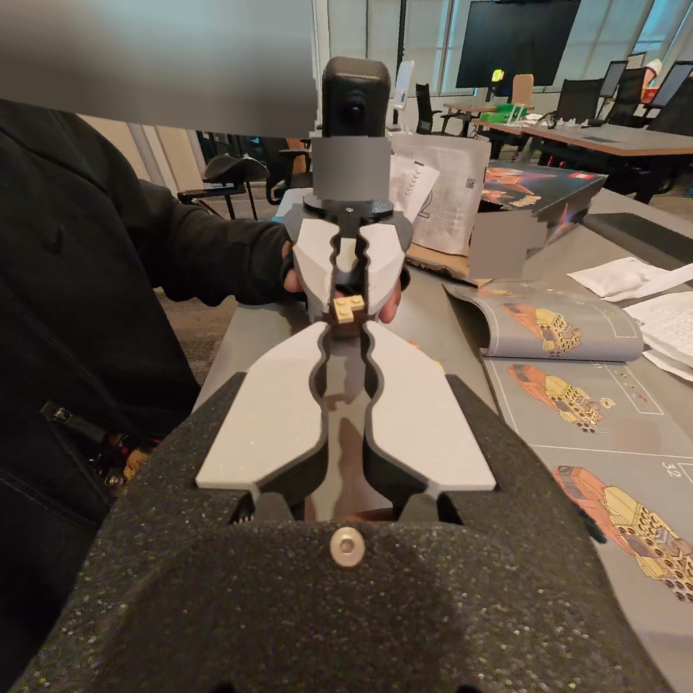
- Could you figure out which of the surface at (294, 330) and the tan plate at (348, 306) is farther away?
- The surface at (294, 330).
- Between the surface at (335, 530) and the surface at (558, 2), what's closest to the camera?
- The surface at (335, 530).
- For the log: distance between the tan plate at (348, 306) and the surface at (404, 463)? Give it in cm. A rough figure will do.
- 10 centimetres.
- Camera-to-surface at (404, 463) range? Give it in cm. A rough figure will do.
- 7 centimetres.
- how much further back is the surface at (170, 231) compared to the surface at (158, 621)
Give it in cm. A rough figure will do.
- 31 centimetres.
- Depth of the surface at (358, 23) from the viewer? Give it in cm. A rough figure will do.
- 495 centimetres.
- The surface at (170, 231) is how far from the surface at (335, 530)? Give it in cm. A rough figure will do.
- 40 centimetres.
- need distance the surface at (558, 2) to the surface at (358, 23)
Give it in cm. A rough figure will do.
- 299 centimetres.
